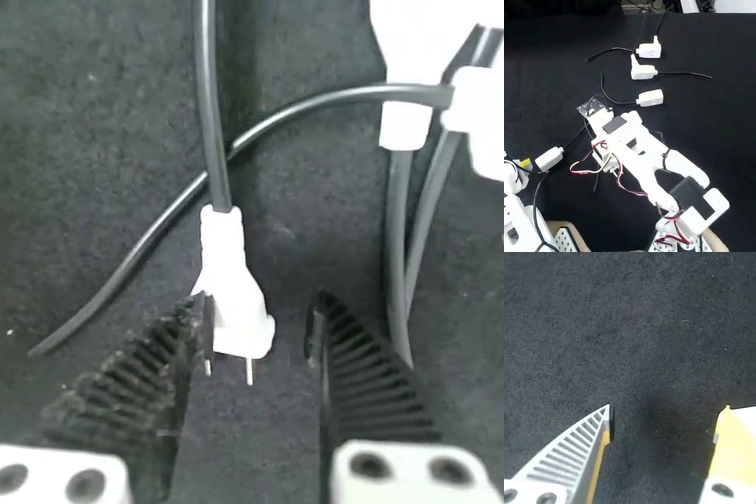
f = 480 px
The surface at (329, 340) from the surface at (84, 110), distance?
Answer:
Looks like 7.5 cm.
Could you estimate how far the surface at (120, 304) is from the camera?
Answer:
It's 13.2 cm away.
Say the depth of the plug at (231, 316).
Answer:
It's about 12.0 cm away.
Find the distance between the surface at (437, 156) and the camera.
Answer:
It's 10.7 cm away.
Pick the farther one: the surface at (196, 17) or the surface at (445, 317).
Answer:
That's the surface at (445, 317).
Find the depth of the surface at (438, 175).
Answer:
Close to 11.0 cm.
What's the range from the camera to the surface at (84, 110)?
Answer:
Roughly 10.6 cm from the viewpoint.
